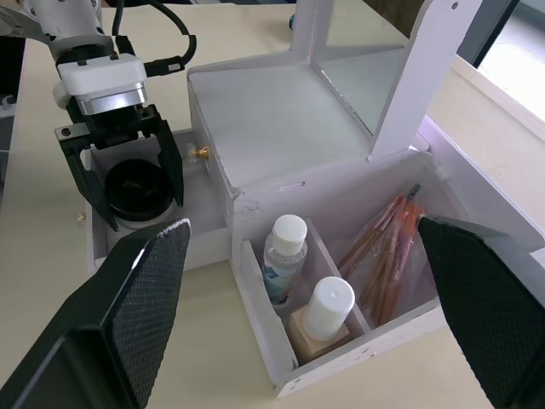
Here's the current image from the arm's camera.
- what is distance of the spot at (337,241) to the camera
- I'd estimate 0.329 m.
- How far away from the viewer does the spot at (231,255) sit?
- It's about 0.317 m away.
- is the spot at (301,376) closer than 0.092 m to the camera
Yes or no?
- no
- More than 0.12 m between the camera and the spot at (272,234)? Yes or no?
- yes
